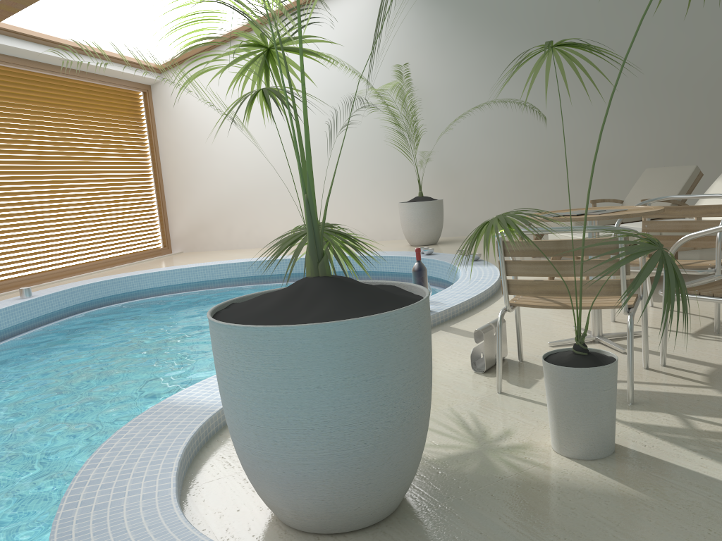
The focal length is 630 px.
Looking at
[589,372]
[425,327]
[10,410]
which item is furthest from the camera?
[10,410]

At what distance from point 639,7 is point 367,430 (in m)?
9.17

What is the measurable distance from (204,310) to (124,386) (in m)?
2.63

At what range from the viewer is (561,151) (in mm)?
9399

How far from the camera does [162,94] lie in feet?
36.2

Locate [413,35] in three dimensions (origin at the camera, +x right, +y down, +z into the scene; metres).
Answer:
(0.82, -3.65, 9.72)

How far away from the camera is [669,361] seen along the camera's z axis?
119 inches

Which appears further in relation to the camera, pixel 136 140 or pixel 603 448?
pixel 136 140

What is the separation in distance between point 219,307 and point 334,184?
340 inches

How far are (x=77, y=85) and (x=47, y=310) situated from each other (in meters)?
4.51

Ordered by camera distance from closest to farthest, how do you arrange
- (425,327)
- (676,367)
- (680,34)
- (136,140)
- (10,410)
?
1. (425,327)
2. (676,367)
3. (10,410)
4. (680,34)
5. (136,140)

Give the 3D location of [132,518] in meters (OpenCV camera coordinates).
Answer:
(-0.66, 0.72, 1.80)

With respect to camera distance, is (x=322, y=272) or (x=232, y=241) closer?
(x=322, y=272)

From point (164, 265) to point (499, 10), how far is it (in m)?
6.31

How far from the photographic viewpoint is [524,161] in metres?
9.56

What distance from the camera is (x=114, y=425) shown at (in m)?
3.55

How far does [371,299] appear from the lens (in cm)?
175

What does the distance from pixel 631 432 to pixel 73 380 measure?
12.6 feet

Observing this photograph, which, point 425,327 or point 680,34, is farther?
point 680,34

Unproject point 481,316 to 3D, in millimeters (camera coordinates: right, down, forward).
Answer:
(828, 318, 4308)

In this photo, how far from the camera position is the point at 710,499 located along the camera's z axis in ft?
5.86

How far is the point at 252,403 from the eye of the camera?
5.39 ft

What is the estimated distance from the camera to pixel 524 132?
31.2 feet
